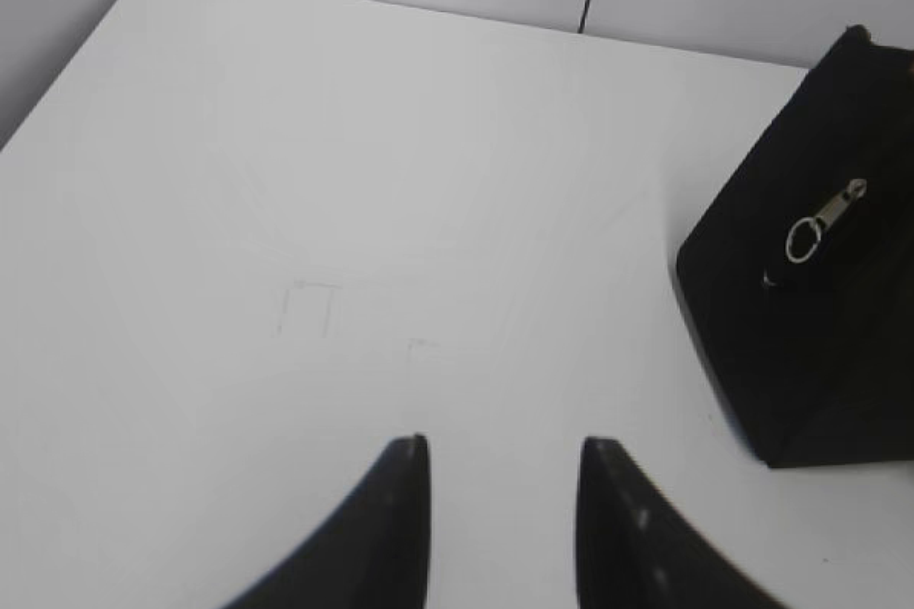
From the fingertips, how far forward (along the gripper axis) is the bag near column 841, row 360 in cm? Round it. Return JSON.
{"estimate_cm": 23}
Is the bag near column 841, row 360 right of the gripper or left of it? Return JSON.
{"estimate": "right"}
